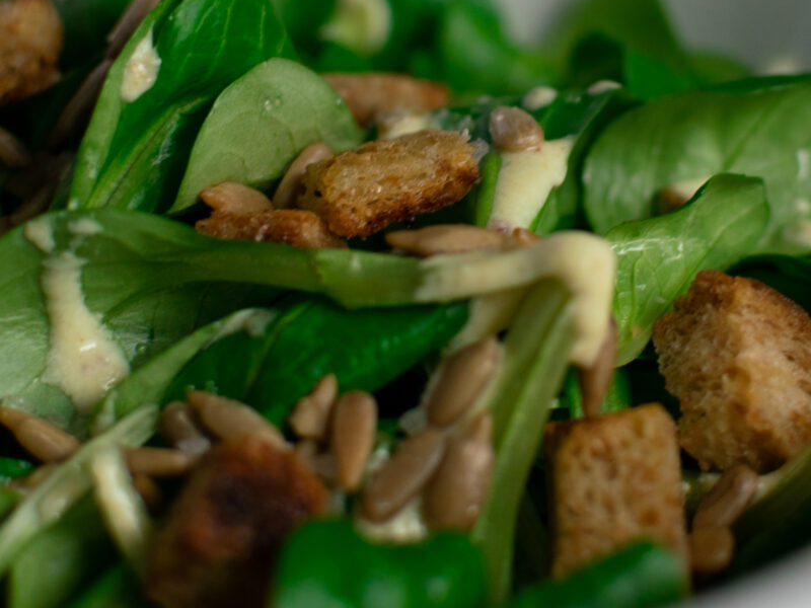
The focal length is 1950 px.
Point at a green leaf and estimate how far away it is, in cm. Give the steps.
Location: (522, 418)
Edge pixels: (491, 598), (550, 280)
Size in the image = √((550 - 491)² + (598 - 280)²) = 323 px
Real size ≈ 2.6 cm
Distance = focal length × real size / size in the image = 1950 × 2.6 / 323 = 15.7 cm
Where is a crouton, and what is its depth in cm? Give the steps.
Location: (746, 374)
Edge pixels: (698, 276), (788, 459)
Size in the image = √((788 - 698)² + (459 - 276)²) = 204 px
Real size ≈ 1.8 cm
Distance = focal length × real size / size in the image = 1950 × 1.8 / 204 = 17.2 cm
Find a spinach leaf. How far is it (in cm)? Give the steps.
Location: (318, 353)
Edge pixels: (169, 386), (464, 321)
Size in the image = √((464 - 169)² + (386 - 321)²) = 302 px
Real size ≈ 2.5 cm
Distance = focal length × real size / size in the image = 1950 × 2.5 / 302 = 16.1 cm
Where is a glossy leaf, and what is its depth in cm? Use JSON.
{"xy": [743, 144], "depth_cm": 19.6}
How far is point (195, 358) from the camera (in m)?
0.168
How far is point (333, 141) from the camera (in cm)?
18.8
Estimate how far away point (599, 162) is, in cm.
18.8
